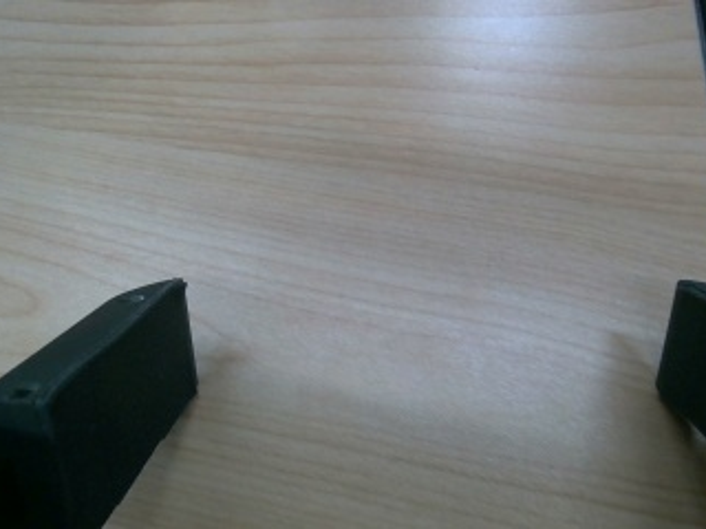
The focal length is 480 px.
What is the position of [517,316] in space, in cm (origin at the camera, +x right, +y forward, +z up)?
(3.5, 10.0, -1.1)

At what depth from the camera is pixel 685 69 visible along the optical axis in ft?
0.427

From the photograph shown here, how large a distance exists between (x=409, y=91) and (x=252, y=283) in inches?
2.69

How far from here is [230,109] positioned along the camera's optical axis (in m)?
0.132

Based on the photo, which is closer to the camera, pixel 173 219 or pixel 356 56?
pixel 173 219

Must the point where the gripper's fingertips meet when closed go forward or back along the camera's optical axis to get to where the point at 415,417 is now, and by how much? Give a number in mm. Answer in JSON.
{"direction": "back", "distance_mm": 19}

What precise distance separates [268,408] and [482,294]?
50 millimetres

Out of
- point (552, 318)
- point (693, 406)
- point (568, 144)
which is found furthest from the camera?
point (568, 144)

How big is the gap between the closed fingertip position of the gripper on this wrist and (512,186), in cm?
3.5

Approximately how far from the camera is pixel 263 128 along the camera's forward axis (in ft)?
0.420

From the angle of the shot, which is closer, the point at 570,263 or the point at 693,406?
the point at 693,406

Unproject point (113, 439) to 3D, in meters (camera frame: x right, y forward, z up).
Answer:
(-0.031, 0.065, -0.023)

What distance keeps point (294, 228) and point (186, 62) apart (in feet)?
0.218

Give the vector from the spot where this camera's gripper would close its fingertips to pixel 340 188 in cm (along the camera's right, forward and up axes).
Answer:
(-1.9, 0.6, 2.5)

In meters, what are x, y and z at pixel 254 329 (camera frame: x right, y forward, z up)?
(-0.020, 0.103, -0.014)

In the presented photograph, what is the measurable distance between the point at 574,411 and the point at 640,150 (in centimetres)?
7.1

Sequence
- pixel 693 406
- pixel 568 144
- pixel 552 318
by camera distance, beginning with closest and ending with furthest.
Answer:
1. pixel 693 406
2. pixel 552 318
3. pixel 568 144

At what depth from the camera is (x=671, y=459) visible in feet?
0.280

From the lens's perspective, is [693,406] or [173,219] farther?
[173,219]

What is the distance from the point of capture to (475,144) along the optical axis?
0.400ft

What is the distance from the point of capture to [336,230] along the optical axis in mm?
112

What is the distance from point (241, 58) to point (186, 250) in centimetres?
6.4

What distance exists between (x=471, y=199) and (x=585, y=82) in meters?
0.053

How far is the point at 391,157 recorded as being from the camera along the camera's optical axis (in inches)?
4.78

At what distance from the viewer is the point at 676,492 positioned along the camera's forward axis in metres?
0.083

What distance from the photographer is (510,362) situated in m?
0.096

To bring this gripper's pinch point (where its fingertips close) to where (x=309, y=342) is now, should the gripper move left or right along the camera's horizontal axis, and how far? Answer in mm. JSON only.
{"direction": "left", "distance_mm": 25}
